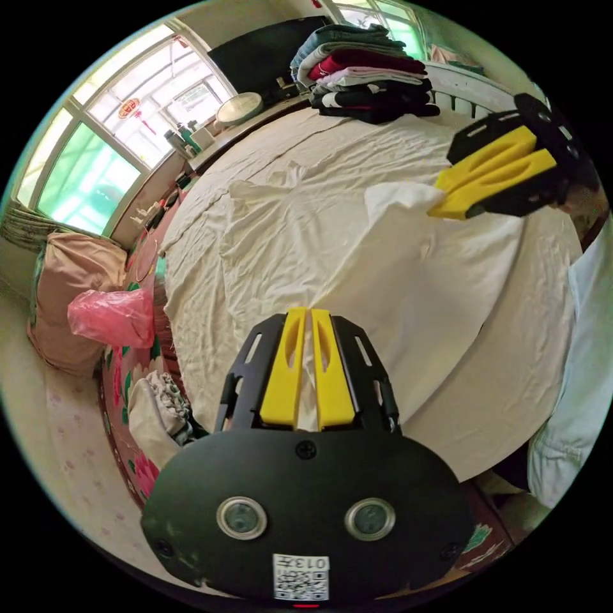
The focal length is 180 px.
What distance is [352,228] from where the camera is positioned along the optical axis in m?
0.225

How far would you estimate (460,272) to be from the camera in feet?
0.535

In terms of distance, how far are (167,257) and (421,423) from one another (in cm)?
63.2

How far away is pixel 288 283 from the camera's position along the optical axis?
0.751ft

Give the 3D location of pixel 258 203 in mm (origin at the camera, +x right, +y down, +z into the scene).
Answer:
(-100, -211, 305)

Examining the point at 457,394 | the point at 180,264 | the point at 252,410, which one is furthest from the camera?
the point at 180,264

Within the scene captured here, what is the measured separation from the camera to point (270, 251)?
0.841ft

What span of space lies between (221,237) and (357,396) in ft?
1.212

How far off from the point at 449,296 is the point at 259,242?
0.274m

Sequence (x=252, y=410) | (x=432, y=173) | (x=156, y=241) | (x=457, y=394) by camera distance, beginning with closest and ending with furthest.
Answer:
(x=252, y=410) → (x=457, y=394) → (x=432, y=173) → (x=156, y=241)

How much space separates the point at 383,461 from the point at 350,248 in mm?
229

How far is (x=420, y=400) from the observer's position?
0.477 ft

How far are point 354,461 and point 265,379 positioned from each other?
0.048 m

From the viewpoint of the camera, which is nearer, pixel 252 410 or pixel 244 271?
pixel 252 410

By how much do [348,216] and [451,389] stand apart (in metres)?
0.252

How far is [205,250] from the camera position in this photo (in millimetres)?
323

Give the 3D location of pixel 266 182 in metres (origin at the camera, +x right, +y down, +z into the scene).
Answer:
(-0.096, -0.284, 0.331)

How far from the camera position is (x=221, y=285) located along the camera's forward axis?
273 millimetres

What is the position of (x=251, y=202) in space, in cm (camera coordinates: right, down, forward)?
(-11.9, -22.2, 31.6)

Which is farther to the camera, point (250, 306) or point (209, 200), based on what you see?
point (209, 200)

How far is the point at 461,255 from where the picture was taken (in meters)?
0.167

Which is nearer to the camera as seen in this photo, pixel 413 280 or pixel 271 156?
pixel 413 280

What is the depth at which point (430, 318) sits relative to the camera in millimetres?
165
